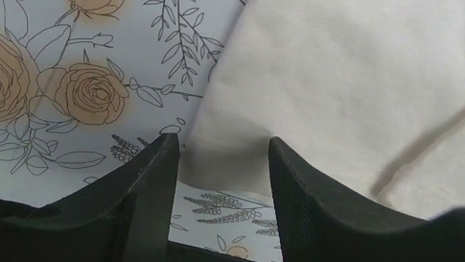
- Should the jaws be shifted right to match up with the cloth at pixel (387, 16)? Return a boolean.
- True
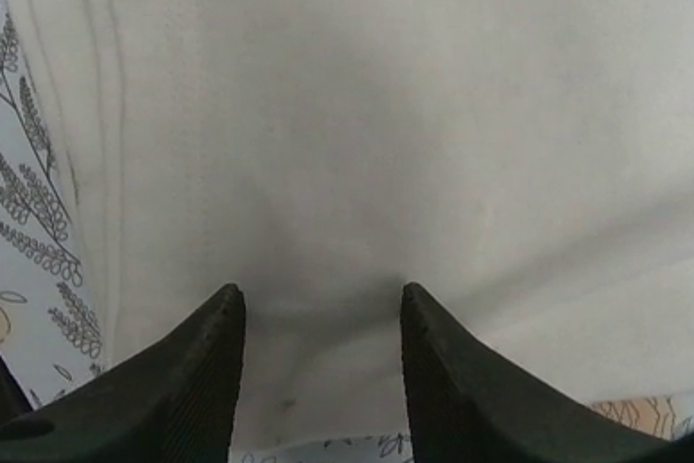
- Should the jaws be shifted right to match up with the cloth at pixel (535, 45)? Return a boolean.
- True
